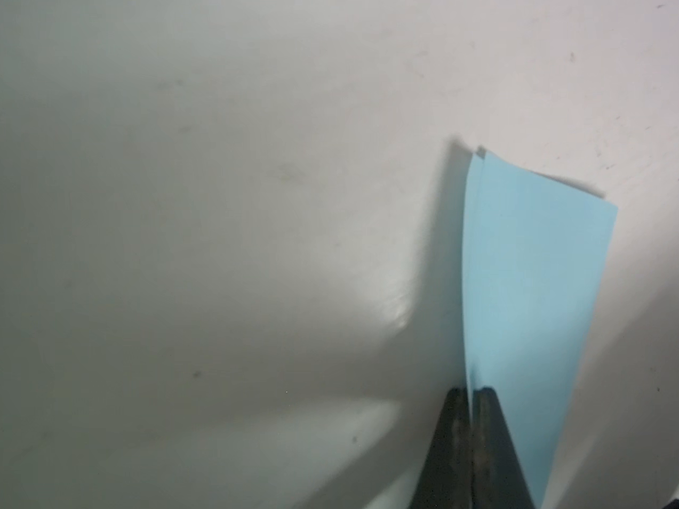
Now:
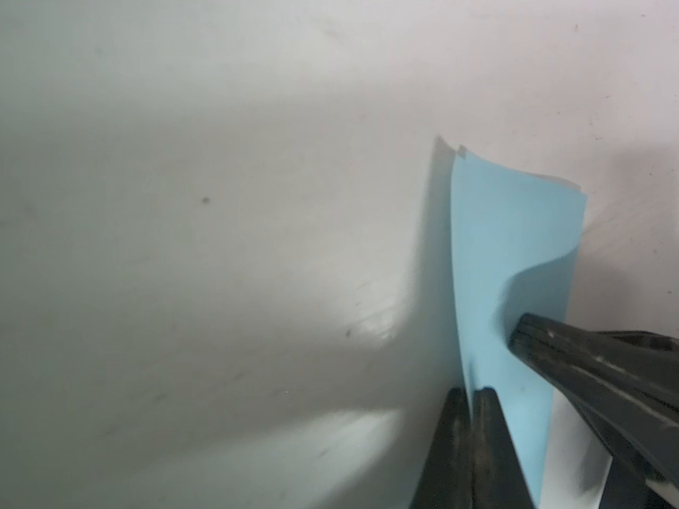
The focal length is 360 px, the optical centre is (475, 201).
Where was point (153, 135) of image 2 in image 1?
[139, 333]
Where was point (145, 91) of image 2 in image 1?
[122, 299]
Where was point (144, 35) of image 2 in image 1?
[108, 252]
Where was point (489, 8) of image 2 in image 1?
[463, 81]
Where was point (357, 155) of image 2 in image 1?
[339, 281]
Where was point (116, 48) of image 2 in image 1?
[87, 273]
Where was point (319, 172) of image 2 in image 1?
[302, 310]
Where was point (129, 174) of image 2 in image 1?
[126, 373]
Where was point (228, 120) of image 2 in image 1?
[204, 296]
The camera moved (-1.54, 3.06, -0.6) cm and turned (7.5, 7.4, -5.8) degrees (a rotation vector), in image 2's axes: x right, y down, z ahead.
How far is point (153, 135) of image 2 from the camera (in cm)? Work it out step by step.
Same point in image 1: (139, 333)
Lens distortion: small, but non-square pixels can throw off triangulation
Depth ≈ 5.4 cm
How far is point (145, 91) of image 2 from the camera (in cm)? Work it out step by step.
Same point in image 1: (122, 299)
Lens distortion: small
Without the rotation = (122, 299) rotated by (-7.5, -7.4, 5.8) degrees = (-16, 325)
Shift in y = 325 − 91 = 234 px
Pixels from centre = 325 − 201 = 124 px
Depth = (focal length × move down − pixels from centre × move ahead) / shift = (360 × 3.06 − 124 × (-0.6)) / 234 = (1101.6 − (-74.4)) / 234 = 1176 / 234 = 5.0 cm
